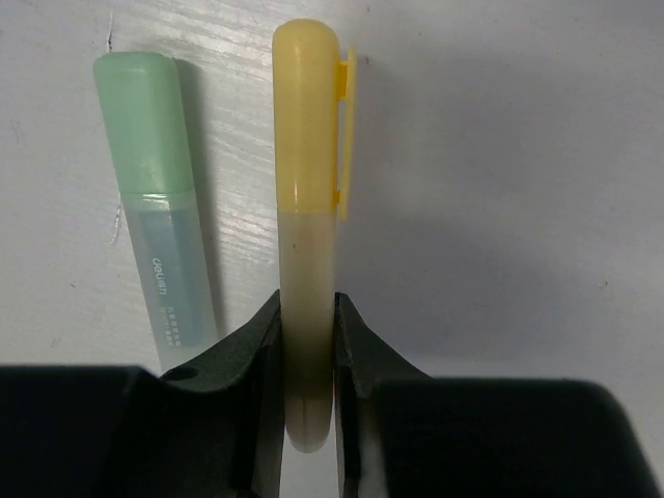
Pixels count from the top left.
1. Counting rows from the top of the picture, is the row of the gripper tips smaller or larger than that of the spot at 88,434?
smaller
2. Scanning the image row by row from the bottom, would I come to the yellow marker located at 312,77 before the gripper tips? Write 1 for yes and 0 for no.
0
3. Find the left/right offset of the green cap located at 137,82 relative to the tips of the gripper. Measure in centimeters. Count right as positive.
-5.0
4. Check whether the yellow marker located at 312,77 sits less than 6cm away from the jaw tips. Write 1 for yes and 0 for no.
0
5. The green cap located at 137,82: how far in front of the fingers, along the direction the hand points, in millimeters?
28
